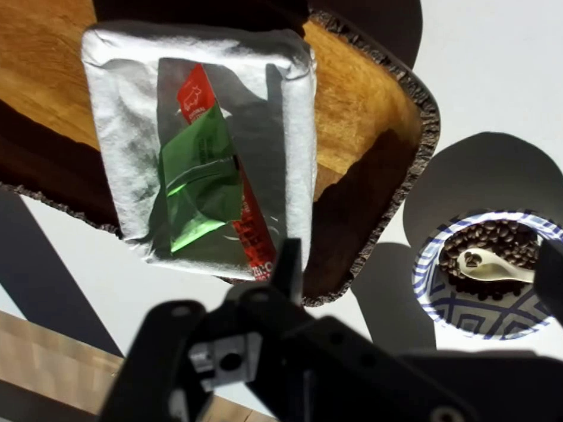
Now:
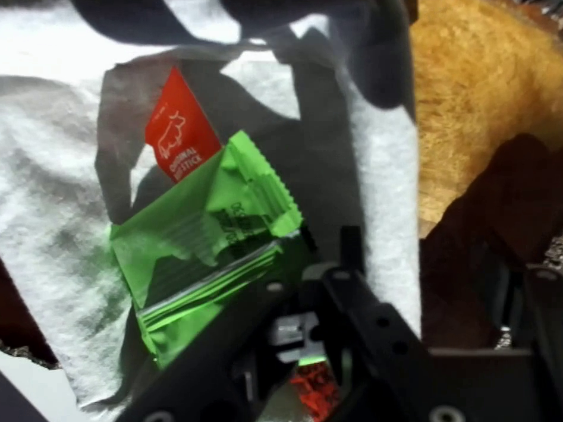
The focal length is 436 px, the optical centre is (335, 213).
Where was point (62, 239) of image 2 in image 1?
[131, 146]
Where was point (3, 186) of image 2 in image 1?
[111, 113]
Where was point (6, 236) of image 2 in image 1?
[107, 139]
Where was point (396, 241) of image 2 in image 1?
[298, 170]
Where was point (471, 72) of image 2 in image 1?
[366, 90]
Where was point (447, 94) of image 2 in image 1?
[354, 99]
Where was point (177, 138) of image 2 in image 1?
[195, 100]
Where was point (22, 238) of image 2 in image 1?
[114, 141]
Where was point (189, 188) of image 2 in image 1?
[201, 130]
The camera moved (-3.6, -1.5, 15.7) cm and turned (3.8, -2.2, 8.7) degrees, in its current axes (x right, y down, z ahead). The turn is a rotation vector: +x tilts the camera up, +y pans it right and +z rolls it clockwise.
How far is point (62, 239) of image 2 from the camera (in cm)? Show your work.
Match in image 1: (131, 146)
Lens distortion: small
With the camera's turn undone = (131, 146) rotated by (-3.8, 2.2, -8.7) degrees = (147, 206)
Shift in x = 147 - 62 = 85 px
Pixels from centre = 147 - 335 = -188 px
Depth = (focal length * move right - pixels from centre * move ahead) / shift = (436 * (-3.6) - (-188) * 15.7) / 85 = (-1569.6 - (-2951.6)) / 85 = 1382 / 85 = 16.3 cm
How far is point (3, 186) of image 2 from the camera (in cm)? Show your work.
Match in image 1: (111, 113)
Lens distortion: small
With the camera's turn undone = (111, 113) rotated by (-3.8, 2.2, -8.7) degrees = (124, 177)
Shift in x = 124 - 3 = 121 px
Pixels from centre = 124 - 335 = -211 px
Depth = (focal length * move right - pixels from centre * move ahead) / shift = (436 * (-3.6) - (-211) * 15.7) / 121 = (-1569.6 - (-3312.7)) / 121 = 1743.1 / 121 = 14.4 cm
